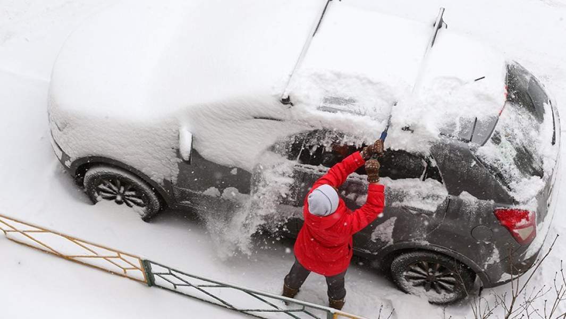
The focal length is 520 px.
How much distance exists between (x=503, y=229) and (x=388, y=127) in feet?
4.09

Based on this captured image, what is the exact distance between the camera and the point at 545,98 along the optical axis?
4.64 metres

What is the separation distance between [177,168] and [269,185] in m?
0.83

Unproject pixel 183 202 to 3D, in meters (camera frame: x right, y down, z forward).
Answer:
(-0.94, 0.41, 4.82)

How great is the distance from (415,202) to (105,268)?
108 inches

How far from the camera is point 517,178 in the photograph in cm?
405

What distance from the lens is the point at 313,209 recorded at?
356 cm

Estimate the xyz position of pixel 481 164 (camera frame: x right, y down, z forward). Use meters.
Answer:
(1.53, 0.04, 3.97)

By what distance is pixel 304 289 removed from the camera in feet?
16.0

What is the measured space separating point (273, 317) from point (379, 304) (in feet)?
3.40

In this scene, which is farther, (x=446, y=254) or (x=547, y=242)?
(x=547, y=242)

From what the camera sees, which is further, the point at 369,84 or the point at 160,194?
the point at 160,194

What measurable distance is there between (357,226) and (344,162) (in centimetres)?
49

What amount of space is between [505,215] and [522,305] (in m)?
1.00

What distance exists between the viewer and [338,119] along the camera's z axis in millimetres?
4016

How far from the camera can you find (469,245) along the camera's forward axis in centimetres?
421

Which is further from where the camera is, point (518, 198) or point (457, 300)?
point (457, 300)

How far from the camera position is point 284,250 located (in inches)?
199

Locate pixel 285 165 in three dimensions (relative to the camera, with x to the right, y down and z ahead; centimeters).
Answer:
(2, 5, 427)

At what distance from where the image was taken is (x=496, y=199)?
402 cm

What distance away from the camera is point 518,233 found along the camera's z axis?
161 inches
